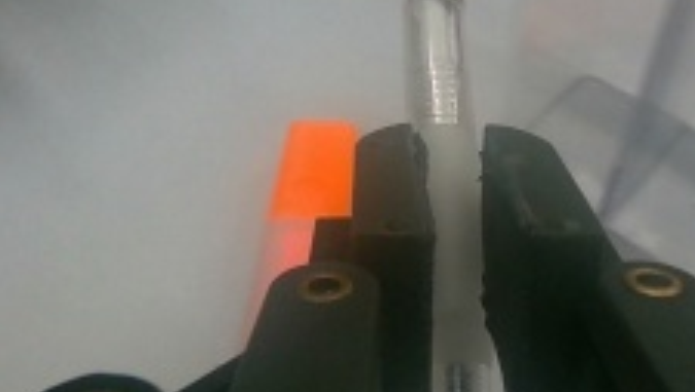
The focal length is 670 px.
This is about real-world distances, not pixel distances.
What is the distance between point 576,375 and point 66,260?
0.622 ft

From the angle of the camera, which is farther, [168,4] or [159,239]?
[168,4]

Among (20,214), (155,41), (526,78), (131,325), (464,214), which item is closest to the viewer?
(464,214)

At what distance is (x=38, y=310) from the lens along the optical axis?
0.711 ft

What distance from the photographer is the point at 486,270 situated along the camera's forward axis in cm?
9.0

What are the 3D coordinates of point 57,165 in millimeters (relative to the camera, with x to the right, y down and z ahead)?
(-104, -11, 251)

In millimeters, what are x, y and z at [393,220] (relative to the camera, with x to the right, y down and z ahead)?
(6, 3, 82)

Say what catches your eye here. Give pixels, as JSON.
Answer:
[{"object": "clear pen", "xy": [437, 50]}]

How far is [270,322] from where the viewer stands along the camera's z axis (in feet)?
0.229

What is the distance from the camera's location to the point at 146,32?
29.0cm

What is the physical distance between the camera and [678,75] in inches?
5.86

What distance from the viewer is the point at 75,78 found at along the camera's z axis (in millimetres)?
277

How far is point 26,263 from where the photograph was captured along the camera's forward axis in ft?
0.746

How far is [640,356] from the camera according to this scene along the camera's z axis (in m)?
0.061

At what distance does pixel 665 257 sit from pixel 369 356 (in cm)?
16.3

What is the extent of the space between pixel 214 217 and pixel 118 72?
87mm

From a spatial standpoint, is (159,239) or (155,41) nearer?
(159,239)

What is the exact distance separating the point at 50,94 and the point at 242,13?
83 millimetres
